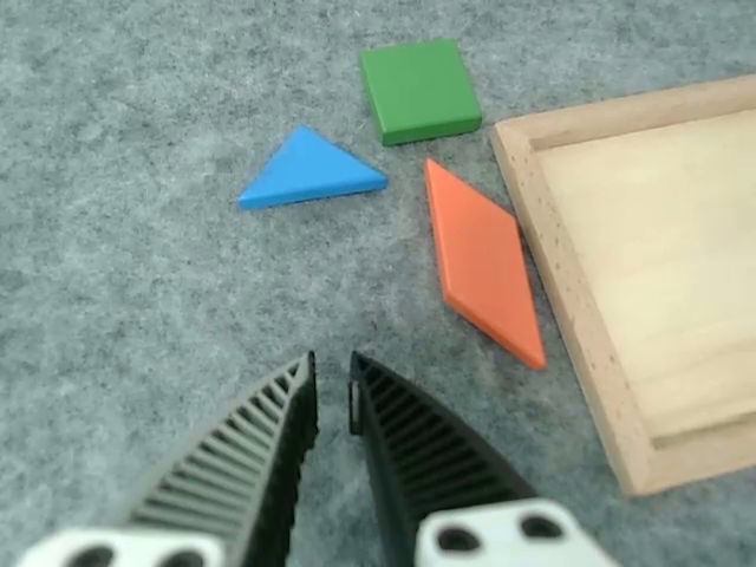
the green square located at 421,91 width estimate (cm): 3
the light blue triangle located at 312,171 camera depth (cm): 17
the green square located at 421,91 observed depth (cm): 18
